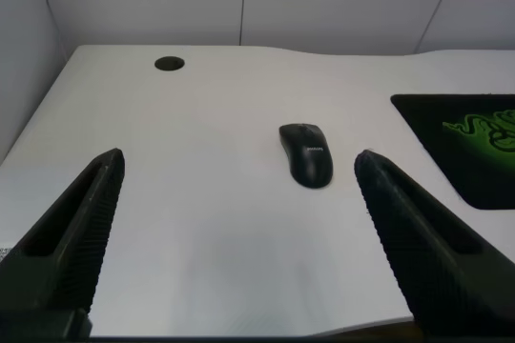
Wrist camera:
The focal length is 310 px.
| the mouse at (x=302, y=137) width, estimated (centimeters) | 5.1 |
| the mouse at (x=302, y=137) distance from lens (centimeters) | 41.0 |
